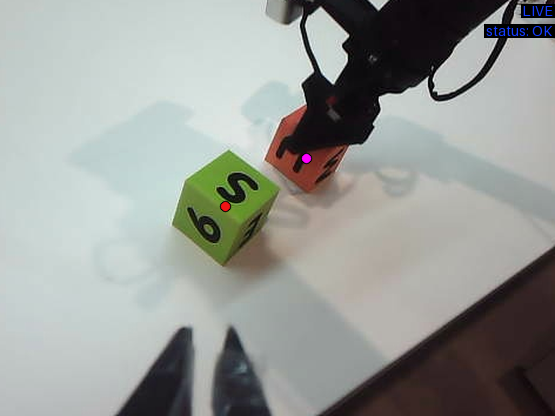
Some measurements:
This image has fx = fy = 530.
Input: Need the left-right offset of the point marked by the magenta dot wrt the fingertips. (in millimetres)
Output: The left/right displacement of the point marked by the magenta dot relative to the tool tip is 45 mm right.
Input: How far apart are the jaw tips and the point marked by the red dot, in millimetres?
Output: From the end effector fingertips to the point marked by the red dot it is 256 mm.
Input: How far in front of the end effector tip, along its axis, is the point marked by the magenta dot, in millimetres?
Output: The along-axis distance from the fingertips to the point marked by the magenta dot works out to 318 mm.
